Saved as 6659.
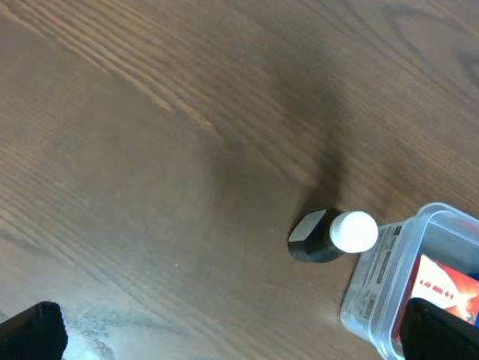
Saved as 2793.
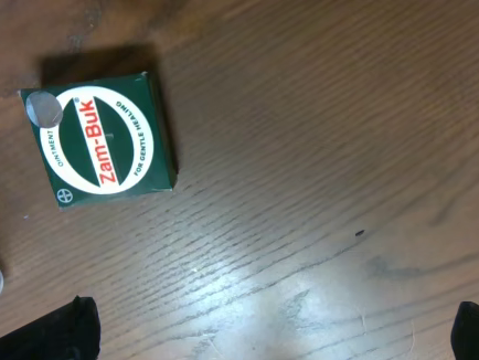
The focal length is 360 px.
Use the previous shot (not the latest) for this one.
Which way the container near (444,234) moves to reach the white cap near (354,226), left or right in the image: left.
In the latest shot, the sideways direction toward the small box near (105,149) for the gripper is left.
